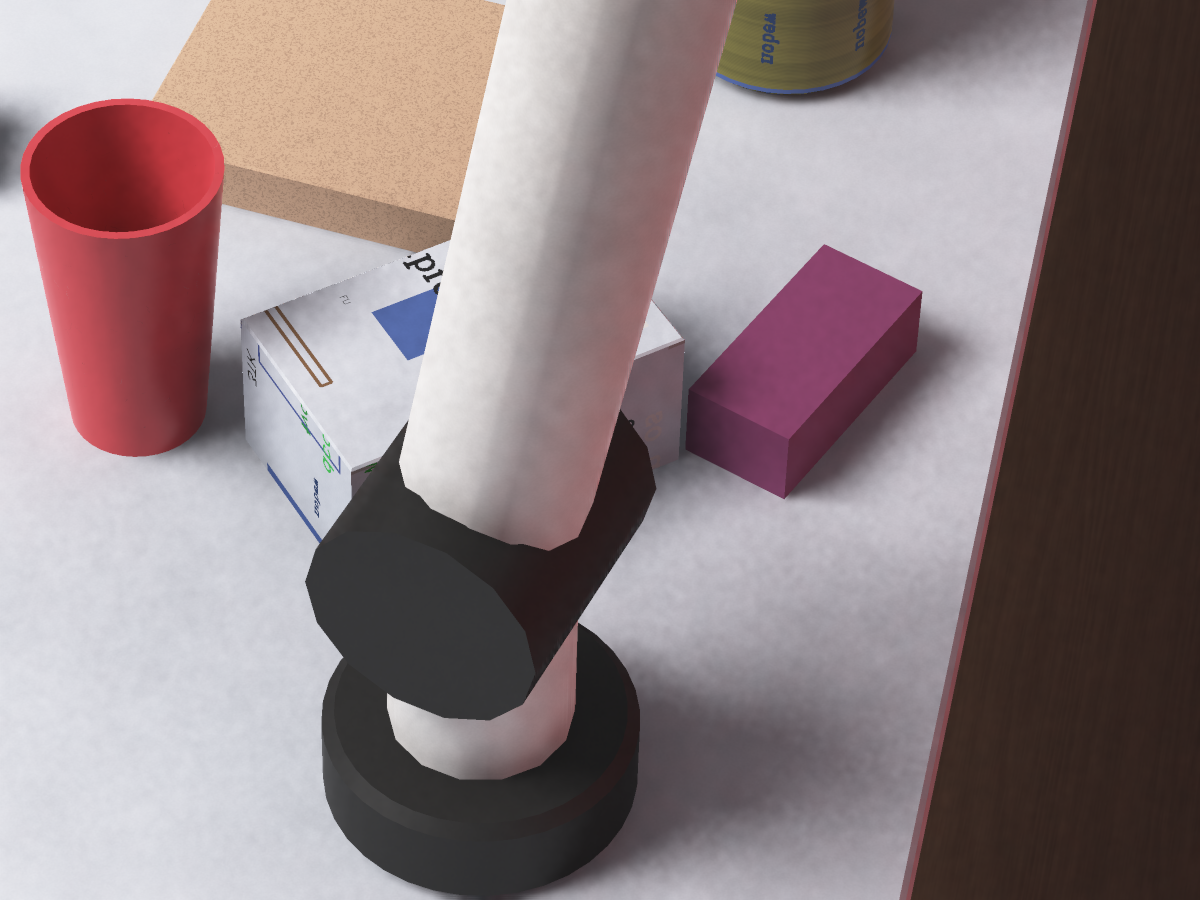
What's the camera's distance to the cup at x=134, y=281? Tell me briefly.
Approximately 1.52 m.
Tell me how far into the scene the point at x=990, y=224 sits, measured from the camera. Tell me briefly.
1.68 m.
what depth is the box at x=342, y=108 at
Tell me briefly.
I'd estimate 1.68 m.
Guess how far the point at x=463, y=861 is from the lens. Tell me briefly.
The point at x=463, y=861 sits about 1.45 m away.
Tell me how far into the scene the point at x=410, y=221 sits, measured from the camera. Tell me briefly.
1.65 m.
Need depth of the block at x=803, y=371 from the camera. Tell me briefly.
1.59 m from the camera.
